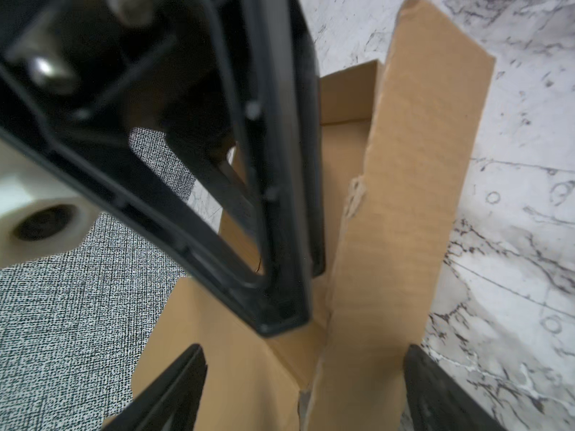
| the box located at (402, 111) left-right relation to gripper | right |
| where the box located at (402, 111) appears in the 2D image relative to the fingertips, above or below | above |
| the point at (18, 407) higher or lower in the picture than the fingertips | lower |
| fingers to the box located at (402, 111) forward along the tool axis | 1.8 cm |
